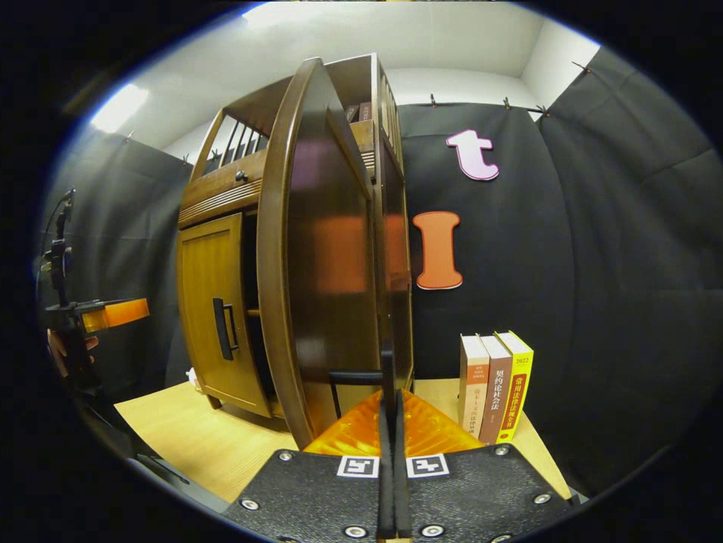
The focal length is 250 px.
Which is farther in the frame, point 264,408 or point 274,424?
point 274,424

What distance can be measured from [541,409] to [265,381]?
1108 mm

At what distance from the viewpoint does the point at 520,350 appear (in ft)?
1.216

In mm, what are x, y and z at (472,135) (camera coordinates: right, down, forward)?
(474, -701, 832)

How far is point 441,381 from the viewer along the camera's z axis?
0.825 meters

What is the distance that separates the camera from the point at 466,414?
39.2 centimetres

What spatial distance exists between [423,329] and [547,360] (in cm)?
56.9

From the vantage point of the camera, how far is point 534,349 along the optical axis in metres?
0.734

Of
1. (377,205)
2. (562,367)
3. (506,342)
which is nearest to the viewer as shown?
(377,205)

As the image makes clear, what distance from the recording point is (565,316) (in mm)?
692

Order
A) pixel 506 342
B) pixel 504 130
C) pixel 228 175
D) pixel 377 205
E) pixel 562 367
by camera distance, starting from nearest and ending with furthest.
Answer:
pixel 377 205 < pixel 506 342 < pixel 228 175 < pixel 562 367 < pixel 504 130

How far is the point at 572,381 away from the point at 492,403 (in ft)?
2.252

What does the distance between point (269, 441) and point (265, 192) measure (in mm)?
673

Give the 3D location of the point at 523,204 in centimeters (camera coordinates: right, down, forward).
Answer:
(64.6, -31.5, 77.6)

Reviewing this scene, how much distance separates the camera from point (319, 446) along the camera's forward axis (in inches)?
2.96

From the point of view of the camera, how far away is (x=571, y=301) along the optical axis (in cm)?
68.6

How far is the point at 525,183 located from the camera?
771 millimetres

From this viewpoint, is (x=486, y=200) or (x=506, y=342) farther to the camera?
(x=486, y=200)

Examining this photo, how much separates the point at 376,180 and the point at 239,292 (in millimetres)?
380

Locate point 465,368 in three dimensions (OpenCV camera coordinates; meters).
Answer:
(0.214, 0.233, 0.435)

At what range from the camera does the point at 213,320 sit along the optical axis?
1.675 feet

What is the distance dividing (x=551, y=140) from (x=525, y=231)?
1.950 ft

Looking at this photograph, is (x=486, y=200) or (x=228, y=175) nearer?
(x=228, y=175)
